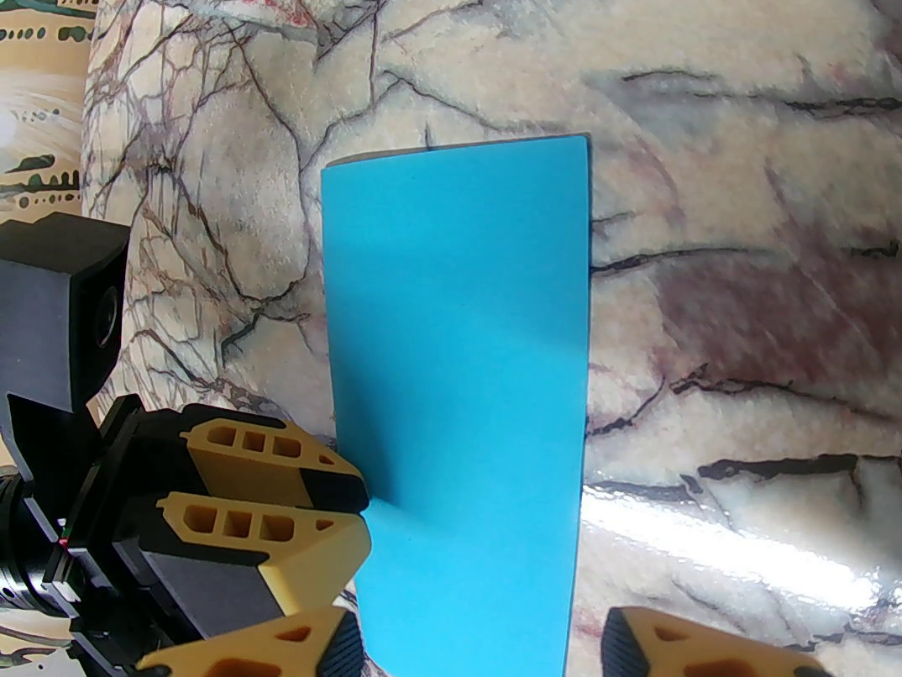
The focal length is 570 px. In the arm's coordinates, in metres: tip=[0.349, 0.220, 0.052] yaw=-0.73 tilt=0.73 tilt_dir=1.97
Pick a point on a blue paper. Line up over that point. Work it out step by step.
Blue paper: pixel (457, 256)
Spot straight below the gripper: (630, 520)
Offset right in the image ≈ -0.052 m
Offset up in the image ≈ 0.061 m
Image right, in the arm's axes = (cos(yaw), sin(yaw)) = (cos(-0.73), sin(-0.73)) = (0.745, -0.667)
Image up, in the arm's axes = (-sin(yaw), cos(yaw)) = (0.667, 0.745)
Move = offset right × image right + offset up × image up = -0.052 × (0.745, -0.667) + 0.061 × (0.667, 0.745) = (0.002, 0.080) m
New position = tip + move = (0.349, 0.220) + (0.002, 0.080) = (0.351, 0.300) m
Length of the move = √(0.002² + 0.080²) = 0.080 m
Already lined up (within 0.02 m)? 0.080 ≥ 0.02, so no
